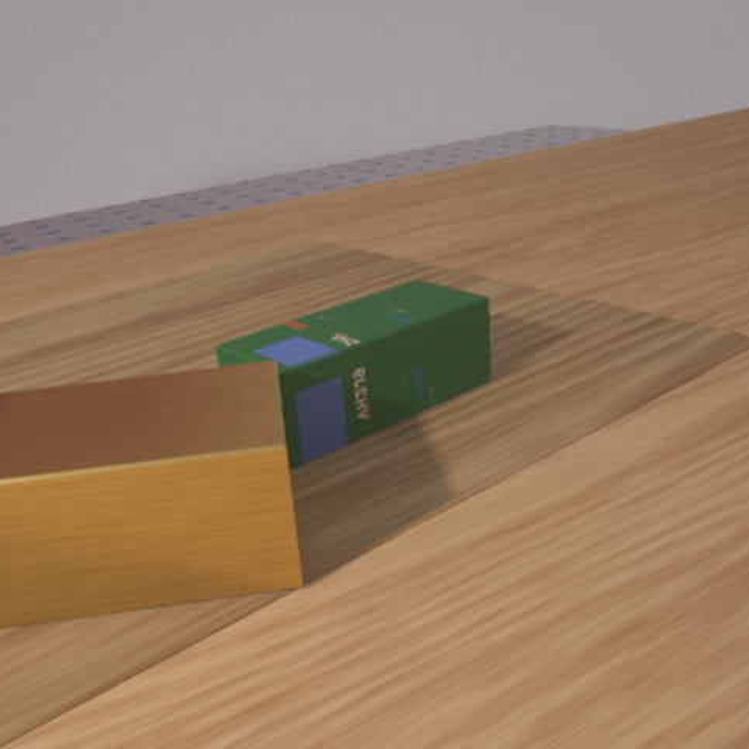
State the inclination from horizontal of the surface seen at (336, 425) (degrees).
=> 90°.
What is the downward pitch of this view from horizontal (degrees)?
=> 22°.
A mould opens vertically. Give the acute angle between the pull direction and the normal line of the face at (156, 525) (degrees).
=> 90°.
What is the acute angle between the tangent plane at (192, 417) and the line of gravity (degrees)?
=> 90°.
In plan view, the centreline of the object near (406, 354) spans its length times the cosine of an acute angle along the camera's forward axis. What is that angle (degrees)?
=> 51°.
